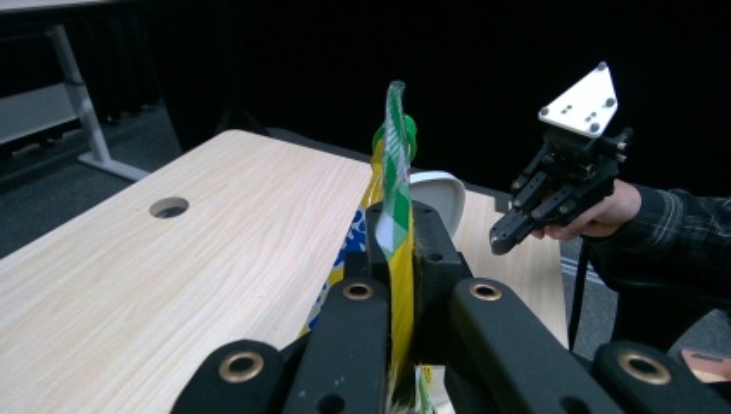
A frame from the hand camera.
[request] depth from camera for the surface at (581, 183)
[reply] 32.8 centimetres
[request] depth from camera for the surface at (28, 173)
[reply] 172.7 centimetres
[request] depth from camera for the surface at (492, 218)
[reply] 56.4 centimetres
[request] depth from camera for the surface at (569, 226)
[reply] 35.6 centimetres
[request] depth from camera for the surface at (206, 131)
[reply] 166.6 centimetres
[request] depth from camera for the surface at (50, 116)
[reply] 156.0 centimetres
